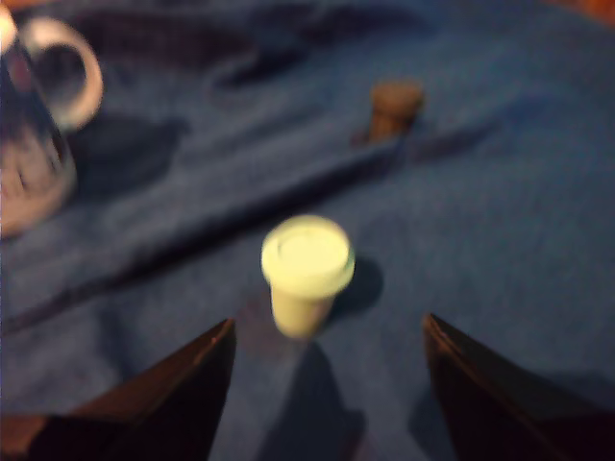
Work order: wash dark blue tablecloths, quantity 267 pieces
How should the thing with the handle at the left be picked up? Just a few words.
Gently, by its handle
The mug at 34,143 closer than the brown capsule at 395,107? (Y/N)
Y
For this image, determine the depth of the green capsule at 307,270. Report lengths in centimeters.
16.1
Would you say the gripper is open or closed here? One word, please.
Open
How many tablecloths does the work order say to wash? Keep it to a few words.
267 pieces
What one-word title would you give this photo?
Capsules
